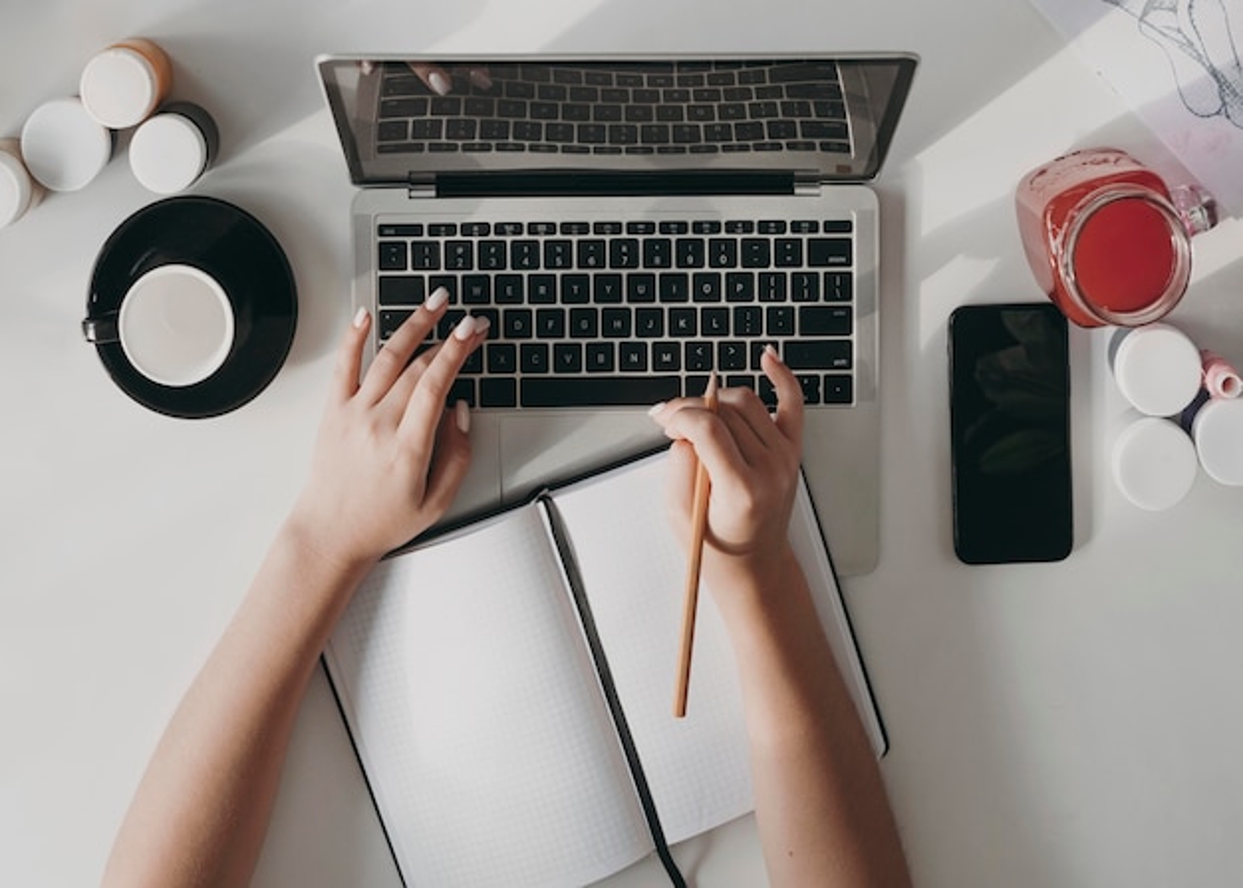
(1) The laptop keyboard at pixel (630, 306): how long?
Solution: about 27 cm
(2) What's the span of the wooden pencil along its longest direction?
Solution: about 18 cm
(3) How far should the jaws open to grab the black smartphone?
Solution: about 7 cm
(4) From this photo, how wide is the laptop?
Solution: about 31 cm
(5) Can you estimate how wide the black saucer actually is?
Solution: about 12 cm
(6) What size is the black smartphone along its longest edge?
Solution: about 15 cm
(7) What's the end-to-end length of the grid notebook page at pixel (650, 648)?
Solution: about 21 cm
